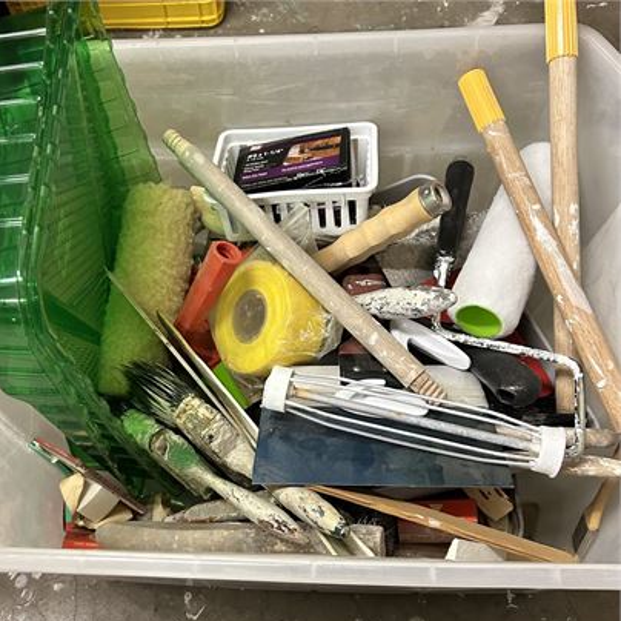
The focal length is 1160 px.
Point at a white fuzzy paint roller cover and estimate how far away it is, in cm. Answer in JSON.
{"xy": [501, 260], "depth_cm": 114.0}
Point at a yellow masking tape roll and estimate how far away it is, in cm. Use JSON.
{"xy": [266, 320], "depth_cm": 112.5}
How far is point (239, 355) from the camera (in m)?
1.145
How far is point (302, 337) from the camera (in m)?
1.110
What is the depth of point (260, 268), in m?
1.141
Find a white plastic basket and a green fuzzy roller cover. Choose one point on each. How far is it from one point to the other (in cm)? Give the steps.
White plastic basket: pixel (318, 200), depth ≈ 119.0 cm
Green fuzzy roller cover: pixel (146, 278), depth ≈ 118.4 cm
Difference across the image ≈ 19.4 cm
Depth difference = 119.0 − 118.4 = 0.6 cm
Straight-line distance = √(difference across the image² + depth difference²) = √(19.4² + 0.6²) = 19.4 cm
